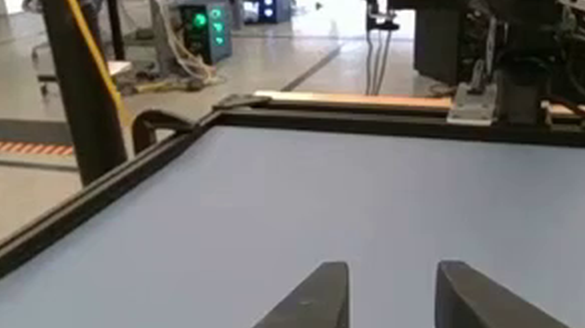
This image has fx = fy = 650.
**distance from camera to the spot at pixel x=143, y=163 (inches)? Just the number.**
26.6

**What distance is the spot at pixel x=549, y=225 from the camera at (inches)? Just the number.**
20.2

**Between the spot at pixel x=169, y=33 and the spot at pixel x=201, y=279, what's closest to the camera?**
spot at pixel x=201, y=279

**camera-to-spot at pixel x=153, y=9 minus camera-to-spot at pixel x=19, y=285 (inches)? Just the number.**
154.9

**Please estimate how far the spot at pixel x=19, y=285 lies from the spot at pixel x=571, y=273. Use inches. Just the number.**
15.5

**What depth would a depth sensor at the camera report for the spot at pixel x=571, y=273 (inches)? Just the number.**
17.3

